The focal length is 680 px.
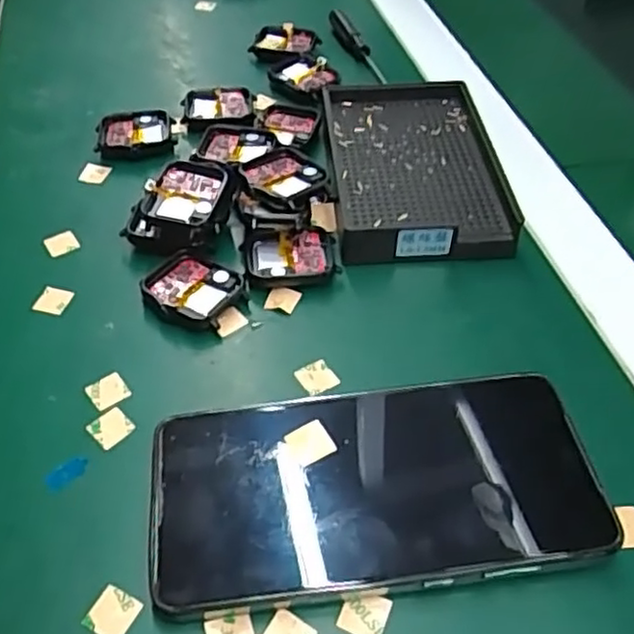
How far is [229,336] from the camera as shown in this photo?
317mm

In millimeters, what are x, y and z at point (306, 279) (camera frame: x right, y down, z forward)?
(-5, -18, 332)

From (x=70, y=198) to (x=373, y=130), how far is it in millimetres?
181

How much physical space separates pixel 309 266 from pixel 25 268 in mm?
147

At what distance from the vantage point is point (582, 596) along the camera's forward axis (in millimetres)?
236

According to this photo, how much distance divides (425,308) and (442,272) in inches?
1.08

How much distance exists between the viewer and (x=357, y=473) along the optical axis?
10.15 inches

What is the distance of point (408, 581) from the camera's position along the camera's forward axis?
0.231 m

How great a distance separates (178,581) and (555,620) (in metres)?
0.127

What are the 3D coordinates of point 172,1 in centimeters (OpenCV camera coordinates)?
(-12.1, -26.4, 56.1)

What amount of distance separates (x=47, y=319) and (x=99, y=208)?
0.085 m

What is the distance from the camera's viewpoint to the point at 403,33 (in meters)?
0.560

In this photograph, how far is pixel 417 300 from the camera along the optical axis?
34.2 centimetres

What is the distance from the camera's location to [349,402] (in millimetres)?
278

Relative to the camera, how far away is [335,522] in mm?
244

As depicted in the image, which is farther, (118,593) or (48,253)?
(48,253)

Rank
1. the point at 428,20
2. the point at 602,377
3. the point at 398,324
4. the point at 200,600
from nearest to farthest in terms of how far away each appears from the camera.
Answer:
the point at 200,600 < the point at 602,377 < the point at 398,324 < the point at 428,20

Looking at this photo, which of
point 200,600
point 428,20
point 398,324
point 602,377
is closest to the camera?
point 200,600

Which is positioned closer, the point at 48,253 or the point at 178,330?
the point at 178,330

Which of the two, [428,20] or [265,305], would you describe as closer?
[265,305]

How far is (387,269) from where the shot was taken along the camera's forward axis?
35.2 centimetres

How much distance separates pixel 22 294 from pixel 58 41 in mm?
277

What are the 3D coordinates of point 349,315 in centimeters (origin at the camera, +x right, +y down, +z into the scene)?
(1.6, -0.1, 33.2)
